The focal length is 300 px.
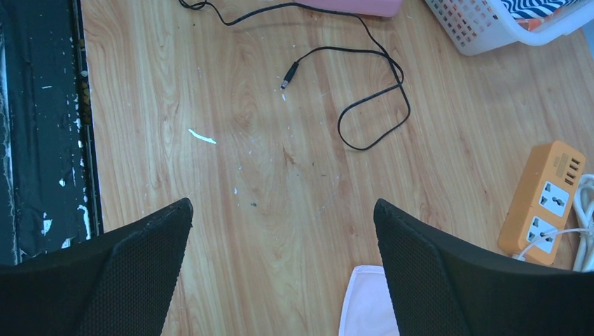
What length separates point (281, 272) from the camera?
0.328 m

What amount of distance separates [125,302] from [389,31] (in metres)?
0.427

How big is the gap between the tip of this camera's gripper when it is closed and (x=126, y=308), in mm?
77

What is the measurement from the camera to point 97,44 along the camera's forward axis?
0.335 m

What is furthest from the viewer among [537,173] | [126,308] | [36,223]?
[537,173]

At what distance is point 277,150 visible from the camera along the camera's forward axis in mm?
351

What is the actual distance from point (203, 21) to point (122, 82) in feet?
0.389

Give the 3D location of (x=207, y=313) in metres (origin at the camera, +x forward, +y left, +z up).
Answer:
(0.308, 0.089, -0.151)

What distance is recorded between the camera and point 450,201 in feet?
1.245

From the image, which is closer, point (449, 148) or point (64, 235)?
point (64, 235)

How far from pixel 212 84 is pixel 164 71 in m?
0.055

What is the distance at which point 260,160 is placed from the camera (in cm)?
34.5

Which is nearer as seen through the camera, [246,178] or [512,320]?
[512,320]

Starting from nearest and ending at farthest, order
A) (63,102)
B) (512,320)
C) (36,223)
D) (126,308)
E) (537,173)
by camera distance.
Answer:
(512,320), (126,308), (36,223), (63,102), (537,173)

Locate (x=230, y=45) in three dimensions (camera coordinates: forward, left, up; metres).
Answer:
(0.362, 0.077, 0.146)

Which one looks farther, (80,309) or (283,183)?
(283,183)

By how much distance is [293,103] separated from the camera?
14.33 inches

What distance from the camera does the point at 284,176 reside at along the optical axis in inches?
13.67

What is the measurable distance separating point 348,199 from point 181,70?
0.806 ft

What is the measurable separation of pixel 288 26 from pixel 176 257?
1.100ft

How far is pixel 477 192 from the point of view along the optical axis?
38.8 cm

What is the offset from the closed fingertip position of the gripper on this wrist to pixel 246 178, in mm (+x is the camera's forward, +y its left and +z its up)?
(190, 48, 6)

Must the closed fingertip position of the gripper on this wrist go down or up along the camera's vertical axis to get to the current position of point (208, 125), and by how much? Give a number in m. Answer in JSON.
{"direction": "up", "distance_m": 0.066}

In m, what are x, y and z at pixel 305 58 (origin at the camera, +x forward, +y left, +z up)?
(0.377, -0.013, 0.135)

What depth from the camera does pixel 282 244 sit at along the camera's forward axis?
0.334 m

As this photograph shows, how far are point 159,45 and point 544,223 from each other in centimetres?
50.5

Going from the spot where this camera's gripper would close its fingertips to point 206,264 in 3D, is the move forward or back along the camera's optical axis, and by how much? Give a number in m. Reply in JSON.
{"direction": "forward", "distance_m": 0.167}
